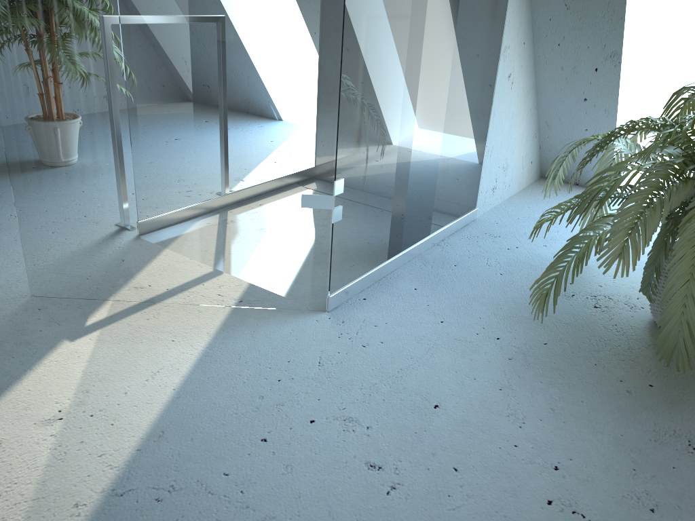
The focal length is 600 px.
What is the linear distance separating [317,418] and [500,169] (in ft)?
6.50

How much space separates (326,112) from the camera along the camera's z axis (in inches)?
70.2

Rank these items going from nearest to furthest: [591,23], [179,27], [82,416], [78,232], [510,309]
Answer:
1. [82,416]
2. [179,27]
3. [78,232]
4. [510,309]
5. [591,23]

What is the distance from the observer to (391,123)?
6.75 feet

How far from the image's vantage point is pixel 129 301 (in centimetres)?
205

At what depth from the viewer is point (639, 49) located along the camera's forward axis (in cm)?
305

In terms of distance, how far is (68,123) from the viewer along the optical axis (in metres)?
1.80

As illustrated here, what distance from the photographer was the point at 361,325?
6.55ft

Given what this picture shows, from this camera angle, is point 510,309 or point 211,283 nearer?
point 211,283

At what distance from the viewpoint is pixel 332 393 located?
166 centimetres

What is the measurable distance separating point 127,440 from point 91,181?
33.3 inches

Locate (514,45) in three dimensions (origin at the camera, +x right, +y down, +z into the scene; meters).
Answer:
(0.77, -0.99, 2.78)

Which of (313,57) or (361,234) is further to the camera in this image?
(361,234)

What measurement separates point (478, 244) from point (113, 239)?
5.05 feet

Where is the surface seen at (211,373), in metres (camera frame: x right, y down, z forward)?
(-0.39, 0.32, 1.71)

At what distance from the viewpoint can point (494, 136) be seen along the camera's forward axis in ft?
9.50

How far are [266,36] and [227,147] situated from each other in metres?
0.34

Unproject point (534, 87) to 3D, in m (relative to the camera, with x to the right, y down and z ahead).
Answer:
(0.99, -0.91, 3.17)

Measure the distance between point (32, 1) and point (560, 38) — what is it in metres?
2.26

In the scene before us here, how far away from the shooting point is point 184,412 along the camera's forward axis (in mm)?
1547

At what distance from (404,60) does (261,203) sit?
2.23 ft

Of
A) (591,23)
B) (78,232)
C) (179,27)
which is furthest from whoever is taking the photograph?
(591,23)

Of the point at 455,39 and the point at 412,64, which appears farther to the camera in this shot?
the point at 455,39
